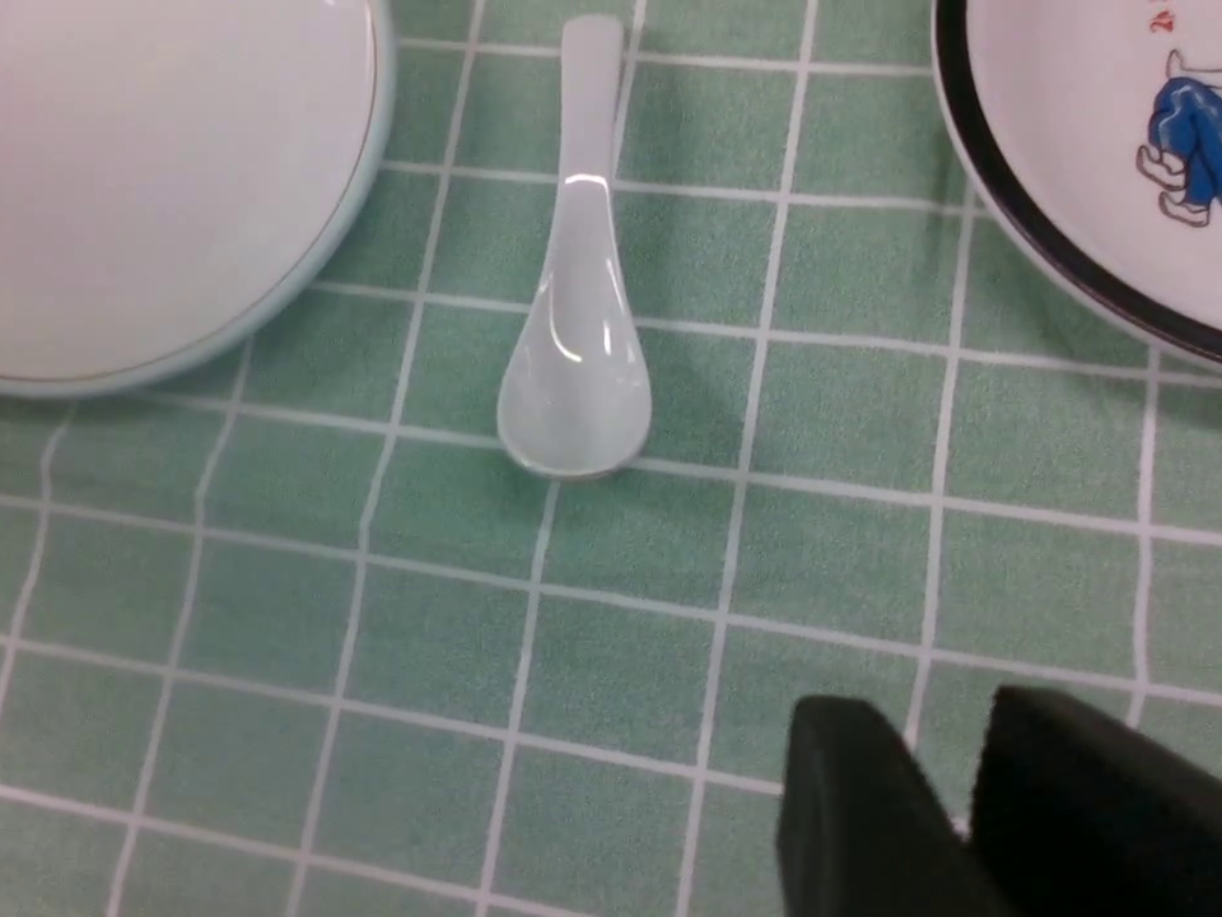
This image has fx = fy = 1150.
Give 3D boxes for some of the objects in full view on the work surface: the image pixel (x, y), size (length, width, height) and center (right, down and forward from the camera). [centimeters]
- white spoon: [574, 400]; [13.6, 3.7, 2.6]; [-0.3, -5.9, 30.5] cm

